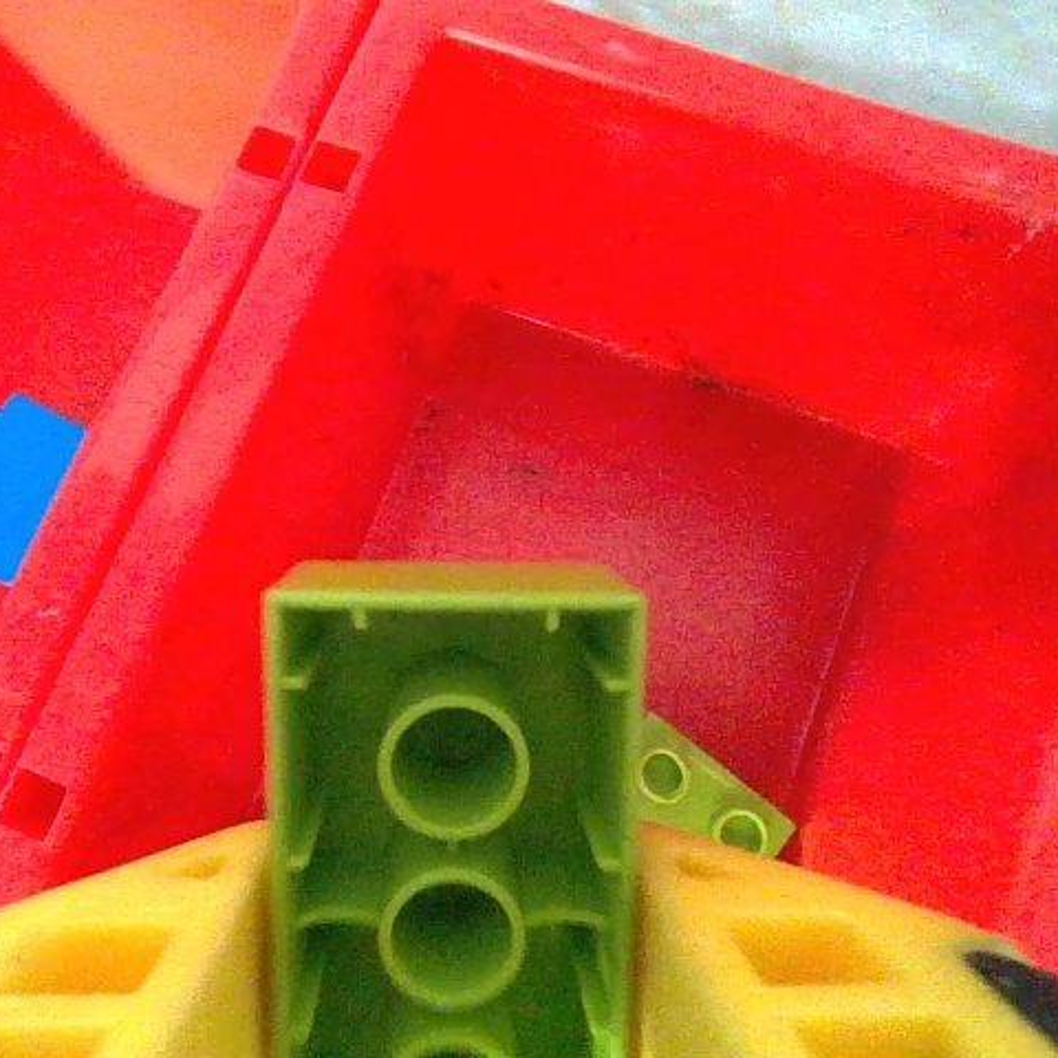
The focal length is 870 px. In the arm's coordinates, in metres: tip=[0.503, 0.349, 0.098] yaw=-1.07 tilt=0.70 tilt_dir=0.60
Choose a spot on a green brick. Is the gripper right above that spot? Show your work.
Green brick: pixel (457, 699)
Going straight down, the gripper lands at: (451, 865)
Offset right in the picture ≈ 0.002 m
Offset up in the picture ≈ 0.016 m
Picture right, in the arm's axes = (cos(yaw), sin(yaw)) = (cos(-1.07), sin(-1.07)) = (0.480, -0.877)
Picture up, in the arm's axes = (-sin(yaw), cos(yaw)) = (0.877, 0.480)
Move = offset right × picture right + offset up × picture up = 0.002 × (0.480, -0.877) + 0.016 × (0.877, 0.480) = (0.015, 0.006) m
Target = tip + move = (0.503, 0.349) + (0.015, 0.006) = (0.518, 0.355) m
Length of the move = √(0.015² + 0.006²) = 0.016 m
Lined up (within 0.02 m)? 0.016 < 0.02, so yes
